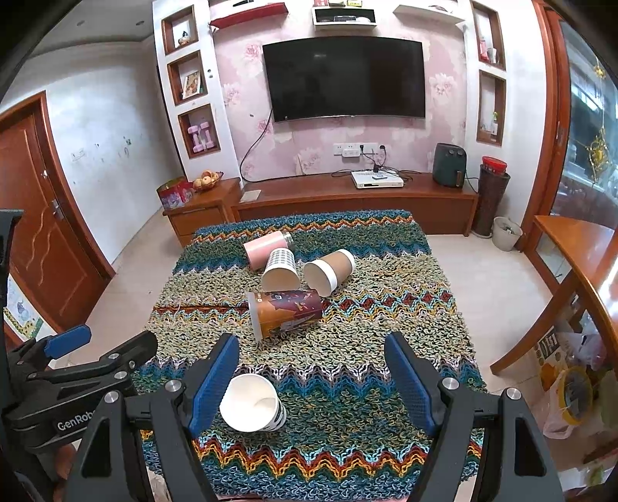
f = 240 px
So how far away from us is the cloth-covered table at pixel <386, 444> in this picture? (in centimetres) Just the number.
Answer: 25.0
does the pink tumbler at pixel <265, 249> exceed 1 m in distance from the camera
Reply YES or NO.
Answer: NO
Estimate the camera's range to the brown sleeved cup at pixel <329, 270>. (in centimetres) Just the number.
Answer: 41.7
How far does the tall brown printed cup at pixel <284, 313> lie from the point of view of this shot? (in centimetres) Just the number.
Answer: 36.3
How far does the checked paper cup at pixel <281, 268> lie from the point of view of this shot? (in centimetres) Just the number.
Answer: 42.7
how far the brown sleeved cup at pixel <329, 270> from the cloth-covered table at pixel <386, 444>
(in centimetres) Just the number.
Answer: 29.8
